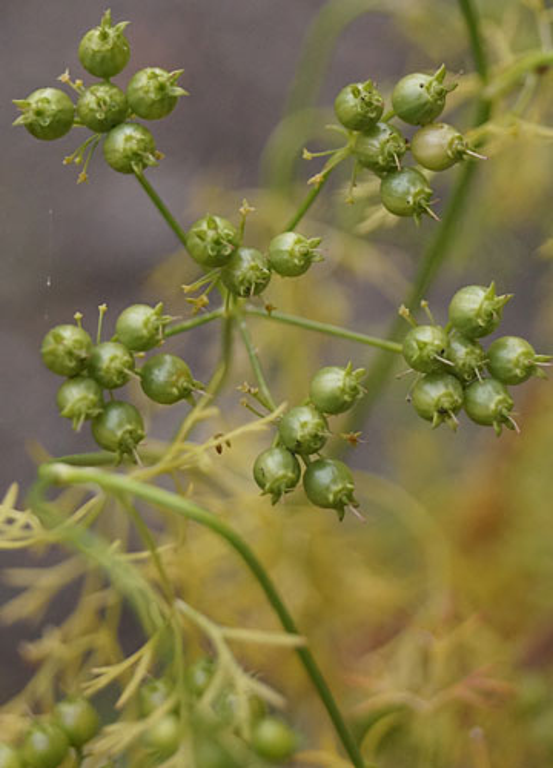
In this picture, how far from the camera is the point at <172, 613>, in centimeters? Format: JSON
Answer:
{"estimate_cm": 14}
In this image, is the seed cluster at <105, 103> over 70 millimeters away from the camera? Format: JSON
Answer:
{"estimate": true}
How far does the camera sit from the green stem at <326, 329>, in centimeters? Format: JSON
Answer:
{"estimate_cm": 15}
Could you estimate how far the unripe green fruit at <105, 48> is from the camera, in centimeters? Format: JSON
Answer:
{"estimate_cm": 14}
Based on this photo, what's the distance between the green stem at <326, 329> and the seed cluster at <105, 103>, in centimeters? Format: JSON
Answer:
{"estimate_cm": 3}
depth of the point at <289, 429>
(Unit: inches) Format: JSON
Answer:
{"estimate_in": 5}
